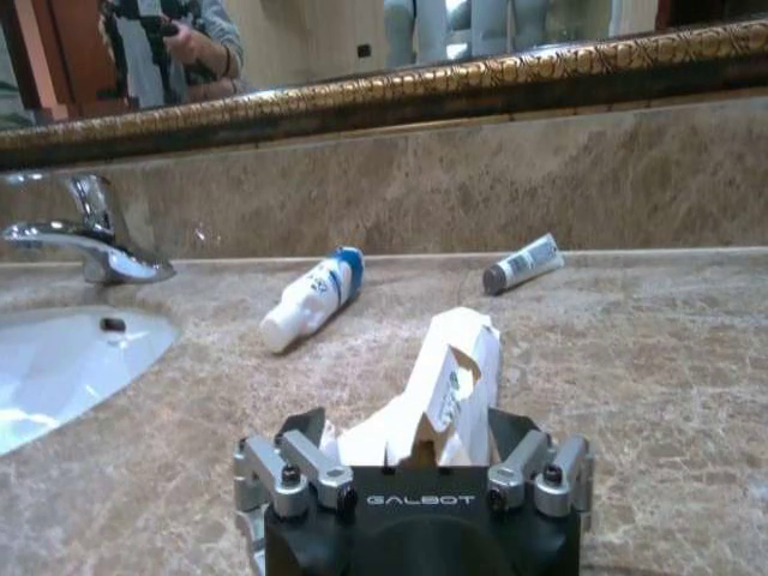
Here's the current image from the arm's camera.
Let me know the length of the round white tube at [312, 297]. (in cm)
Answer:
13.5
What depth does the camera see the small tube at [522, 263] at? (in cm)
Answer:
41.2
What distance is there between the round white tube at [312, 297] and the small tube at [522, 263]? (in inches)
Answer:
8.6
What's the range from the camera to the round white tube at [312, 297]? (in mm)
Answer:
358
